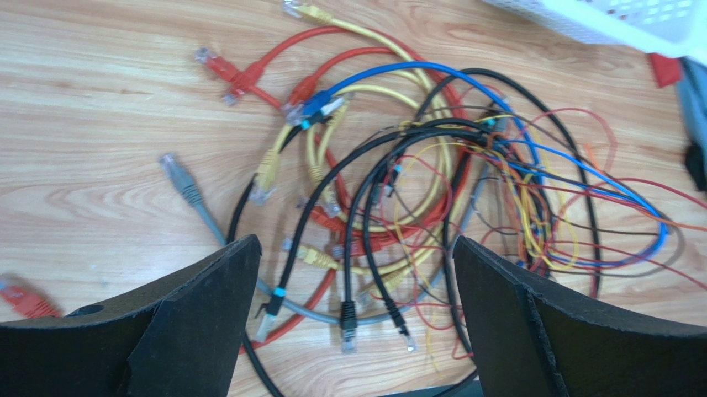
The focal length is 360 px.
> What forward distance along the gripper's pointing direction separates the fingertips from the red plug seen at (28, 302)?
0.6 inches
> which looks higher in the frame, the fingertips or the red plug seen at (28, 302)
the fingertips
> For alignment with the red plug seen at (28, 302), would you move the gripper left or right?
left
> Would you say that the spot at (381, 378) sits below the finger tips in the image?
yes
